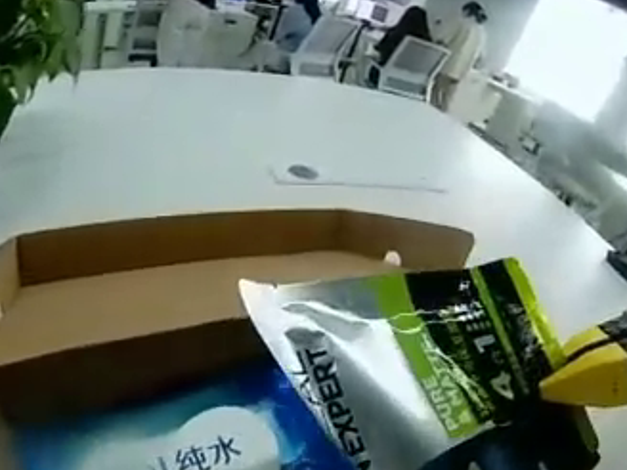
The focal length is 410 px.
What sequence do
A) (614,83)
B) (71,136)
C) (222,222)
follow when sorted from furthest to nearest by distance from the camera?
1. (614,83)
2. (71,136)
3. (222,222)

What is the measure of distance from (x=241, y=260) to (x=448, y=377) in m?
0.230

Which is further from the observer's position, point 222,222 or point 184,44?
point 184,44

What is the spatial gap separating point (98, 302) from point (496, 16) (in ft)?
19.506

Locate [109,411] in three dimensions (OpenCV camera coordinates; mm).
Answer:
(-110, 85, 177)

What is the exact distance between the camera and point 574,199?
7.862 ft

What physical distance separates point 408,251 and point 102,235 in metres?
0.242

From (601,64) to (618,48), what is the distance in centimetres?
32.0

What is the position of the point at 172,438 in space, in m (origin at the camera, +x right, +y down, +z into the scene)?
(-0.074, 0.097, 0.175)

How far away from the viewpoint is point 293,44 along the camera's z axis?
250.5cm

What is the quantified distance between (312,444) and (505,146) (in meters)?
4.717

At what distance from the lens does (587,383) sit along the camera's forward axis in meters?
0.143

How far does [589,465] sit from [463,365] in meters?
0.112

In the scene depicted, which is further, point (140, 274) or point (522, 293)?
point (140, 274)

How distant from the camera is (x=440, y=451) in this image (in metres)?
0.125

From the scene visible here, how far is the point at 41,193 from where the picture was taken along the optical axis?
38.6 cm

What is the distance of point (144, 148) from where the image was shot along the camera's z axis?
515 millimetres

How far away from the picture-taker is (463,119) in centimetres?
394.1

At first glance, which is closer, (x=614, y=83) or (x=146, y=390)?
(x=146, y=390)

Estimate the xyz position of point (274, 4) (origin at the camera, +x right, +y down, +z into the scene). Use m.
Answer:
(-0.372, -1.849, 2.831)

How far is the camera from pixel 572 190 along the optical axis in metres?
2.429

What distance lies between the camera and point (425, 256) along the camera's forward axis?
29.9 cm

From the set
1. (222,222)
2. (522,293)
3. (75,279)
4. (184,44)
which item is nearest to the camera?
(522,293)
